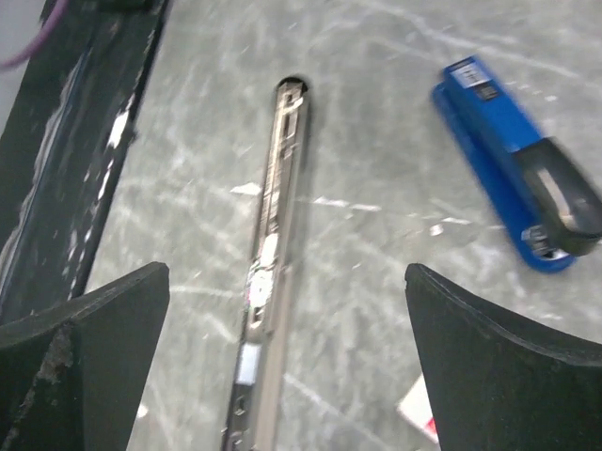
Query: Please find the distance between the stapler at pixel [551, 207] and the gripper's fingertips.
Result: 16.2 cm
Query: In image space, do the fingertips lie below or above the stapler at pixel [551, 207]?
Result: below
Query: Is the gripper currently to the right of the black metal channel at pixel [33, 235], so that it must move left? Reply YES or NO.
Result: YES
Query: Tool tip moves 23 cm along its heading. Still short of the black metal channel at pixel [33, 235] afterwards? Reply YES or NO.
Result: NO
